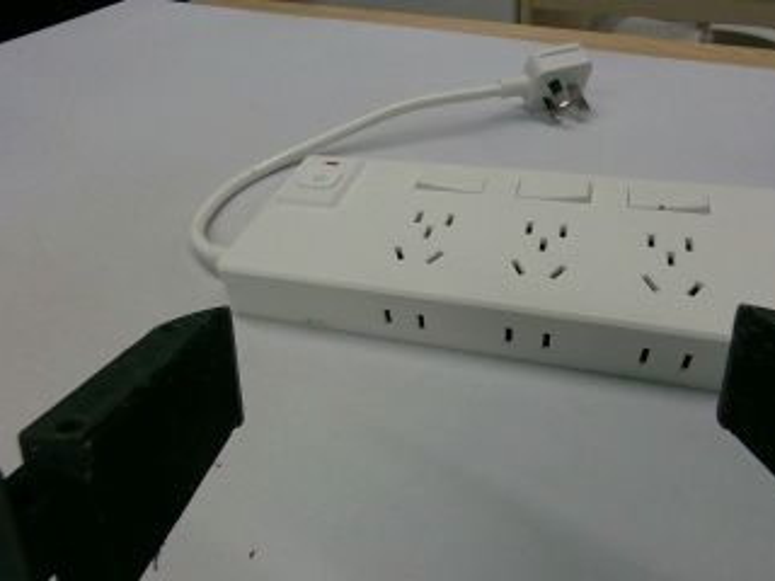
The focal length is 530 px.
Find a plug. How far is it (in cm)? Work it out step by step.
Position in the image: (555, 71)
Endpoints: (557, 47), (557, 122)
Size in pixels = 122 - 47 = 75 px
Physical size ≈ 4.1 cm
Distance from the camera = focal length · physical size / size in pixels = 530 · 4.1 / 75 = 29.0 cm
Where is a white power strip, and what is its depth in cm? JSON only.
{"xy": [560, 269], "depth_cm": 18.3}
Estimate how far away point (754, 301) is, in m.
0.16
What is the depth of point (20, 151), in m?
0.34
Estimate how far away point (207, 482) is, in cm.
16.0
